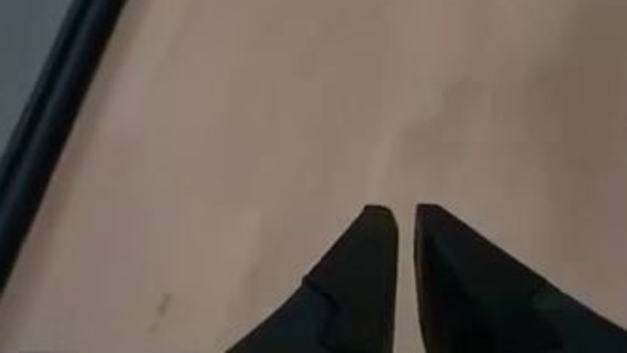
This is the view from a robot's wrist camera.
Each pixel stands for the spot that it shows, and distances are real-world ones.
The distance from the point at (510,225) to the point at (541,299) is 0.234 m.
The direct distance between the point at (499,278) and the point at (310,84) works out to 0.271 m.
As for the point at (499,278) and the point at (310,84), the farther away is the point at (310,84).
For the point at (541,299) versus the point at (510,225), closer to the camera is the point at (541,299).
